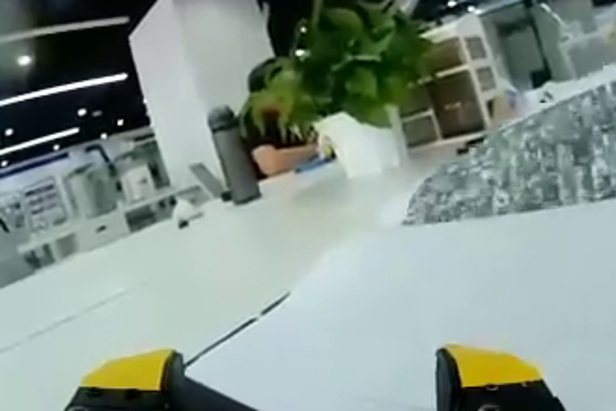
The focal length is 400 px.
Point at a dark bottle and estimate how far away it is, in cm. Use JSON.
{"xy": [224, 126], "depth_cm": 92.9}
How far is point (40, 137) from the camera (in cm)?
499.0
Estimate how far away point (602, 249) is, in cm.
17.3
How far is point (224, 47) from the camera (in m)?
3.690
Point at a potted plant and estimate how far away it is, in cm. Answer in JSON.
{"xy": [353, 64], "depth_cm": 64.1}
